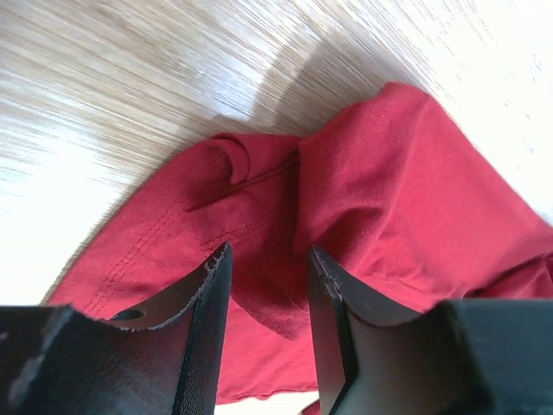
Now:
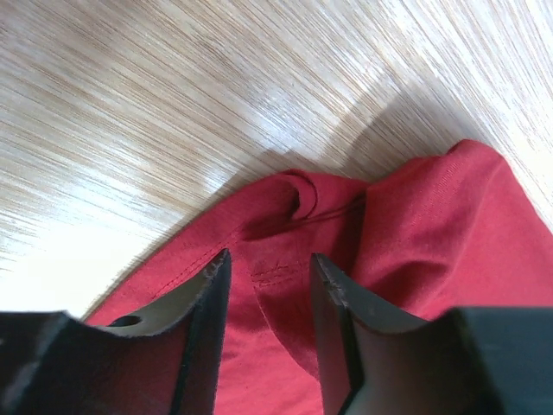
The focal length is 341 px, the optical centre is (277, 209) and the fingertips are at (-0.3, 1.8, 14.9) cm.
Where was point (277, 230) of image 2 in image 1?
[218, 196]
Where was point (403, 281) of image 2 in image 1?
[343, 229]
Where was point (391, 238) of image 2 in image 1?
[326, 189]
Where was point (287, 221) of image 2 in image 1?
[226, 186]
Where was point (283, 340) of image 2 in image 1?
[241, 301]
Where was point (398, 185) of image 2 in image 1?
[325, 137]
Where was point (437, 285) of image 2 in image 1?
[376, 229]
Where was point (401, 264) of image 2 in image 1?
[339, 214]
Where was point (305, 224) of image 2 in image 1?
[245, 187]
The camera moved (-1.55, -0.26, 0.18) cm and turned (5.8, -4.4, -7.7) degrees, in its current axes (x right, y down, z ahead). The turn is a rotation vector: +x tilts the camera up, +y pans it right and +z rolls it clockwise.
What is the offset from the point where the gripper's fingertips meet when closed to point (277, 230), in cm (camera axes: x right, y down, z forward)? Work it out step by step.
In image 1: (218, 196)
Lens distortion: small
Corrected for the turn = (218, 196) rotated by (-5.8, 4.4, 7.7) degrees = (245, 224)
Parallax in x = 245 - 277 = -32 px
Pixels from centre = 245 - 277 = -32 px
Depth = (focal length * move right - pixels from centre * move ahead) / parallax = (341 * (-1.55) - (-32) * 0.18) / (-32) = (-528.55 - (-5.76)) / (-32) = -522.79 / (-32) = 16.3 cm
Right of the camera = (x - centre x) * depth / focal length = (277 - 277) * 16.3 / 341 = 0.0 cm
Down from the camera = (y - centre y) * depth / focal length = (230 - 209) * 16.3 / 341 = 1.0 cm
From the fingertips = (right, down, depth) - fingertips = (0.0, 1.0, 16.3) - (-0.3, 1.8, 14.9) = (0.3, -0.8, 1.4) cm
Between the fingers? maybe
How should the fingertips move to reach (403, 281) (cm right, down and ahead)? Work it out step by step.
In image 1: (343, 229)
Lens distortion: small
Corrected for the turn = (343, 229) rotated by (-5.8, 4.4, 7.7) degrees = (366, 275)
Parallax in x = 366 - 403 = -37 px
Pixels from centre = 366 - 277 = 89 px
Depth = (focal length * move right - pixels from centre * move ahead) / parallax = (341 * (-1.55) - 89 * 0.18) / (-37) = (-528.55 - 16.02) / (-37) = -544.57 / (-37) = 14.7 cm
Right of the camera = (x - centre x) * depth / focal length = (403 - 277) * 14.7 / 341 = 5.4 cm
Down from the camera = (y - centre y) * depth / focal length = (281 - 209) * 14.7 / 341 = 3.1 cm
From the fingertips = (right, down, depth) - fingertips = (5.4, 3.1, 14.7) - (-0.3, 1.8, 14.9) = (5.7, 1.3, -0.2) cm
Between the fingers? no
